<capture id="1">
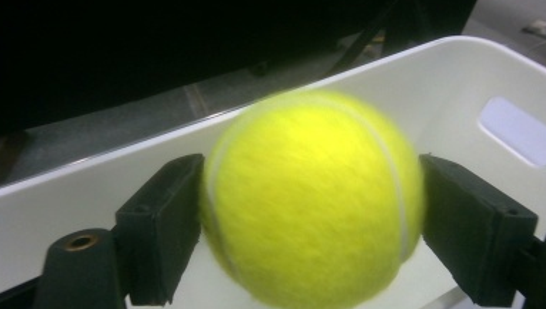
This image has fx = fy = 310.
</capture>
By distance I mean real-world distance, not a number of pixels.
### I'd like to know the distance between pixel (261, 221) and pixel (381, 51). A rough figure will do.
Somewhere around 1550 millimetres.

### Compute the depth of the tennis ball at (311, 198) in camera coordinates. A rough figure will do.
The tennis ball at (311, 198) sits about 73 millimetres away.

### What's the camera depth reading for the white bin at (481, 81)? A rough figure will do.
Approximately 162 millimetres.

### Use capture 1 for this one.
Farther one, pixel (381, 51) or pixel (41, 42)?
Pixel (381, 51) lies farther out.

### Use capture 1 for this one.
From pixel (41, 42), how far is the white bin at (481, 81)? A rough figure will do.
Around 1107 millimetres, point to point.

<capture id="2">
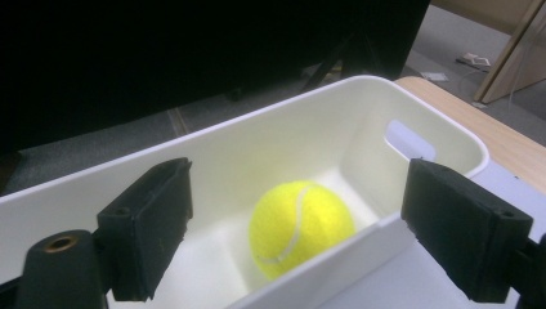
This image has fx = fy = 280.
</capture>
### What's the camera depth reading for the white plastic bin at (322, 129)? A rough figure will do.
Estimated at 211 millimetres.

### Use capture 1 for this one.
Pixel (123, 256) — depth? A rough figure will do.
Around 64 millimetres.

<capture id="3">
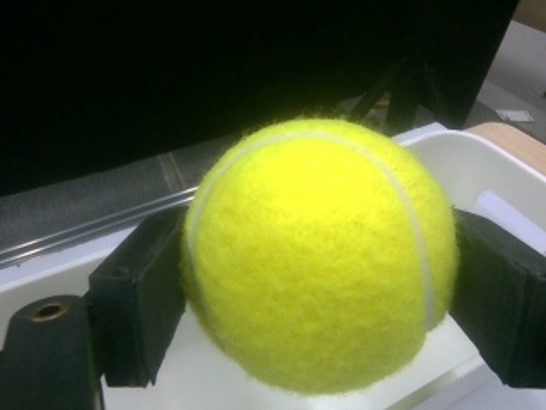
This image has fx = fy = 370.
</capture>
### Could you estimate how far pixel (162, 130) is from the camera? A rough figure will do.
Somewhere near 1145 millimetres.

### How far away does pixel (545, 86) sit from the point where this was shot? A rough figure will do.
Its depth is about 1765 millimetres.

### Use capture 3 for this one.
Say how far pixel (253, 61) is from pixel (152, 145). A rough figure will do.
Best guess: 408 millimetres.

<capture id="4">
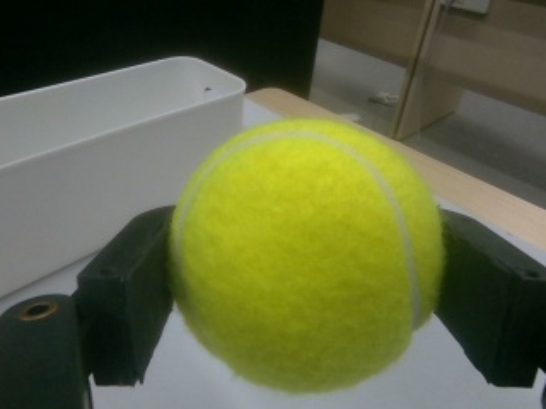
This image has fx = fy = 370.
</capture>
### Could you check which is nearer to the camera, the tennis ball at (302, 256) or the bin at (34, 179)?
The tennis ball is closer.

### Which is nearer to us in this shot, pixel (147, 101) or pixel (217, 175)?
It looks like pixel (217, 175) is nearer.

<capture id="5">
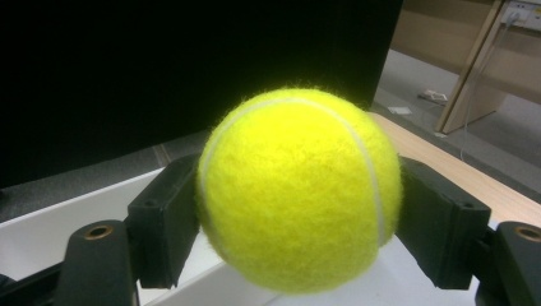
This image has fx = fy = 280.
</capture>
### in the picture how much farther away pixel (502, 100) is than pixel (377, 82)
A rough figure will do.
Depth difference is 486 millimetres.

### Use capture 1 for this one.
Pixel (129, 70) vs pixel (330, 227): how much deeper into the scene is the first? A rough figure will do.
Depth difference is 978 millimetres.

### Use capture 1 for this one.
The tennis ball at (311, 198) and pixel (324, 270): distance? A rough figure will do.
I'd say 19 millimetres.

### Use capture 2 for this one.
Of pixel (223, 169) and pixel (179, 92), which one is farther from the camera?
It's pixel (179, 92).

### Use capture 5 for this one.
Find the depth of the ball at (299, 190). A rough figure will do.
Depth: 61 millimetres.

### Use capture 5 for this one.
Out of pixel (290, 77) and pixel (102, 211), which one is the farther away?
Pixel (290, 77) is more distant.

